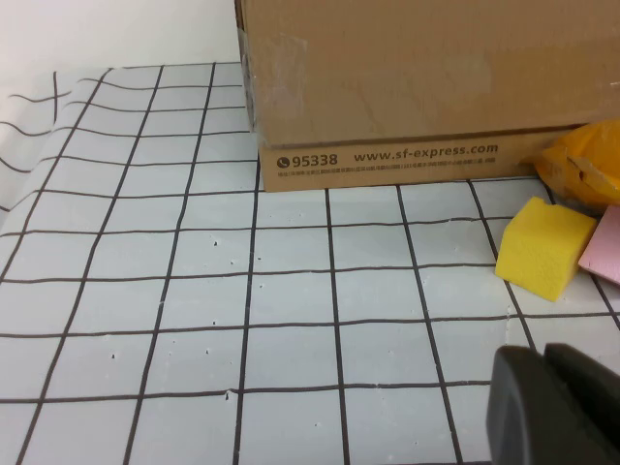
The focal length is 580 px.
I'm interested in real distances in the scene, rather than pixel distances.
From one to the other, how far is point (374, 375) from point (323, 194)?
154mm

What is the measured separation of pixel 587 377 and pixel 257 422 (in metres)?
0.205

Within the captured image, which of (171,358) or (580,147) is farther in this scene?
(580,147)

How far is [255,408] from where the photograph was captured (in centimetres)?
28.3

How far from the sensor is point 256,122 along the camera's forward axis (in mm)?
372

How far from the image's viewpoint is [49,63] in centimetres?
57.1

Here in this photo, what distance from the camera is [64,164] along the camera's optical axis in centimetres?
44.9

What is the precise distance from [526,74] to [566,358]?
293 millimetres

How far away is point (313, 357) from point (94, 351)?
0.384 ft

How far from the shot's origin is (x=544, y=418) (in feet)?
0.273

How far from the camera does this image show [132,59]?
574mm

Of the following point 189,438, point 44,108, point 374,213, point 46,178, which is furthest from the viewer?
point 44,108

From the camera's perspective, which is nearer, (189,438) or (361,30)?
(189,438)

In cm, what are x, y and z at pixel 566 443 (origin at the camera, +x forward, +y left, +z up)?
(7.7, -3.4, -2.6)

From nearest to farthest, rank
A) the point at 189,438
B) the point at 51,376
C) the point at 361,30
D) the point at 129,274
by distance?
1. the point at 189,438
2. the point at 51,376
3. the point at 361,30
4. the point at 129,274

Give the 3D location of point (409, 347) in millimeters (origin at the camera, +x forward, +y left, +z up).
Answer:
(307, -54, -56)

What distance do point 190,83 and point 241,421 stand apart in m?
0.362

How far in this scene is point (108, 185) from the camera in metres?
0.428

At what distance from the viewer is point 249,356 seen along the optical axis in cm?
30.6

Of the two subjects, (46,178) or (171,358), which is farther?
(46,178)

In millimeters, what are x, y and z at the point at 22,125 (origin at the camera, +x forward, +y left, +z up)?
(528, 254, 103)

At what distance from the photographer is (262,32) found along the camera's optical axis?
328 millimetres

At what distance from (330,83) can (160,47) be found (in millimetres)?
282
